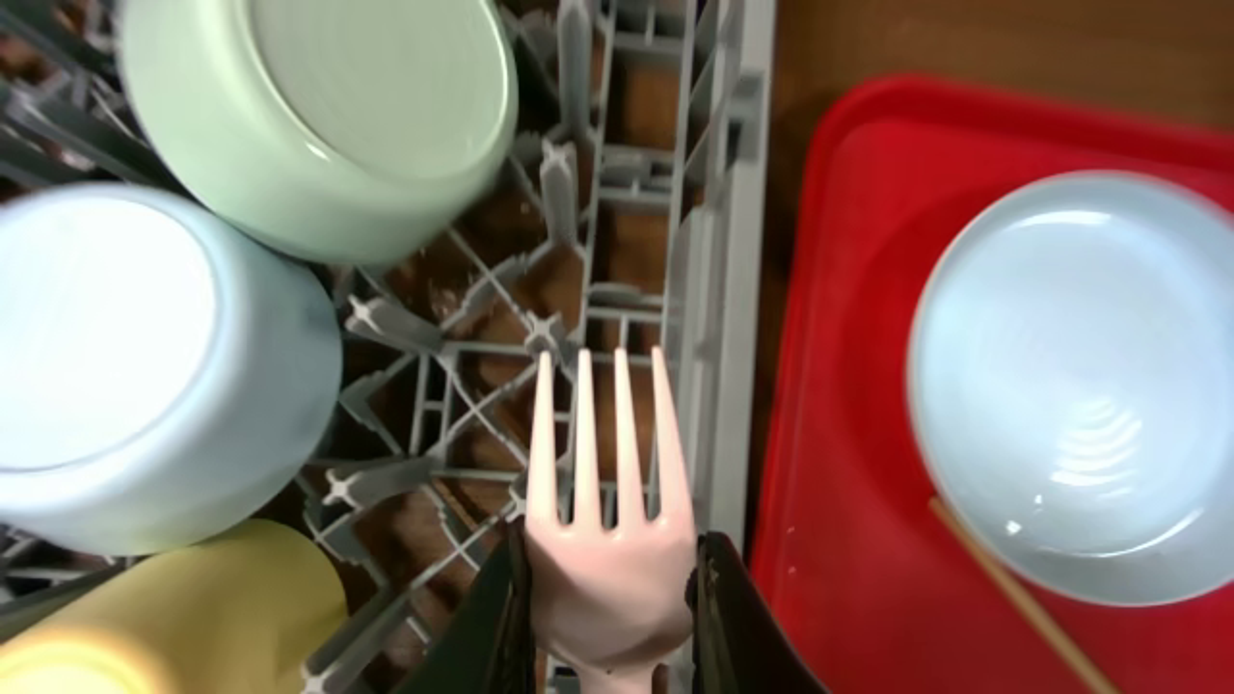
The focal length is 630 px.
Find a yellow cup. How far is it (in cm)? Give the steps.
Pixel: (195, 617)
Edge pixels: (68, 607), (344, 607)
Size in the image = 344 − 68 = 276 px
Physical size ≈ 7.9 cm
Depth = focal length × physical size ÷ size in the image = 630 × 7.9 ÷ 276 = 18.0 cm
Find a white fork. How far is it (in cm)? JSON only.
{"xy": [610, 579], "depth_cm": 8.8}
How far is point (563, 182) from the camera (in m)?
0.200
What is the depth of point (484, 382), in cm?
26.4
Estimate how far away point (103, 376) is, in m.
0.176
